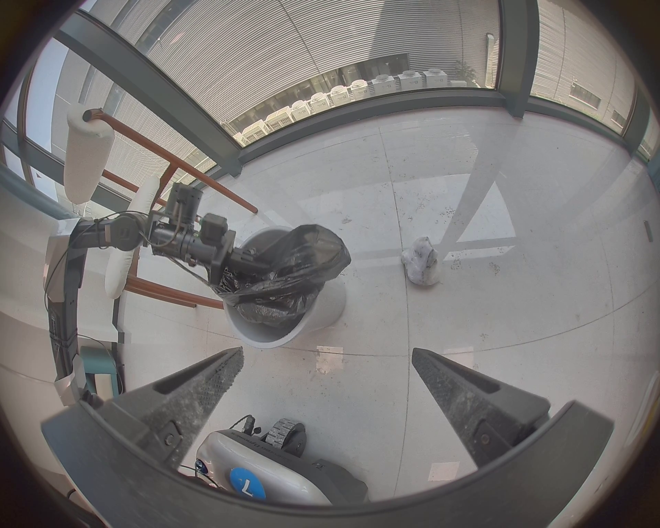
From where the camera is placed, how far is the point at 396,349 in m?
0.408

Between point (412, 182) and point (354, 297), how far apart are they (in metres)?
0.403

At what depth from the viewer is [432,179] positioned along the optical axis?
19.05 inches

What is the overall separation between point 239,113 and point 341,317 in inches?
40.91

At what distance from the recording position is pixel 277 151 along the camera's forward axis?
0.823 m

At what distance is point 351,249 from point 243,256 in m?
0.329

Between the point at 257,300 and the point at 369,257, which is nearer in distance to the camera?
the point at 257,300

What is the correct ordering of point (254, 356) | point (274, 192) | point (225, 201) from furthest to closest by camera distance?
point (225, 201), point (274, 192), point (254, 356)

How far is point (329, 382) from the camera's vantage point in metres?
0.442

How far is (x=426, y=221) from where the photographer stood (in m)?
0.461

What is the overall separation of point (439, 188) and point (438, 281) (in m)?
0.288

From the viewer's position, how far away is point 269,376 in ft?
1.673

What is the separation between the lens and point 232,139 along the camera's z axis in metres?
0.805

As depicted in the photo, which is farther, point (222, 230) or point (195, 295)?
point (195, 295)

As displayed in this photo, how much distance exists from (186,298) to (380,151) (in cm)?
81.0

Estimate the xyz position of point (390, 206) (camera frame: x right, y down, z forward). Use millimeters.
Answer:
(183, -180, 515)

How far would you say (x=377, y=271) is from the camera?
0.479 m

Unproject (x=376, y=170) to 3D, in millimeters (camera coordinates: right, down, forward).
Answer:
(163, -331, 567)

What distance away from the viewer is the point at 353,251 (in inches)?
20.60

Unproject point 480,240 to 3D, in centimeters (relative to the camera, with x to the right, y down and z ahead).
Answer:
(40.5, -6.7, 39.0)

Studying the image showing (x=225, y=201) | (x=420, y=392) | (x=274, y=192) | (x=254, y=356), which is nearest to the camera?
(x=420, y=392)

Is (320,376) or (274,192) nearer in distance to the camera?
(320,376)

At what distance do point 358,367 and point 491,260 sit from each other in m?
0.452
